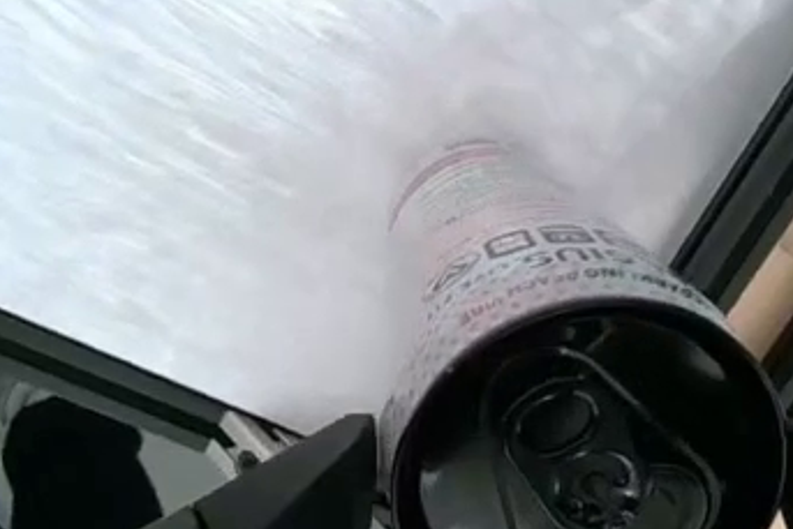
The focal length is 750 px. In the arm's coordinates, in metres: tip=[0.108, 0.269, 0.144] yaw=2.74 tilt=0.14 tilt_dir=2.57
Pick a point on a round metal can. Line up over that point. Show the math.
Round metal can: at (576, 421)
Going straight down, the gripper lands at: (581, 447)
Offset right in the picture ≈ -0.001 m
Offset up in the picture ≈ 0.006 m
Picture right, in the arm's axes = (cos(yaw), sin(yaw)) = (cos(2.74), sin(2.74)) = (-0.920, 0.391)
Picture up, in the arm's axes = (-sin(yaw), cos(yaw)) = (-0.391, -0.920)
Move = offset right × picture right + offset up × picture up = -0.001 × (-0.920, 0.391) + 0.006 × (-0.391, -0.920) = (-0.001, -0.006) m
New position = tip + move = (0.108, 0.269) + (-0.001, -0.006) = (0.107, 0.263) m
Distance to move = √((-0.001)² + (-0.006)²) = 0.006 m
Lined up to begin with (within 0.02 m)? 0.006 < 0.02, so yes
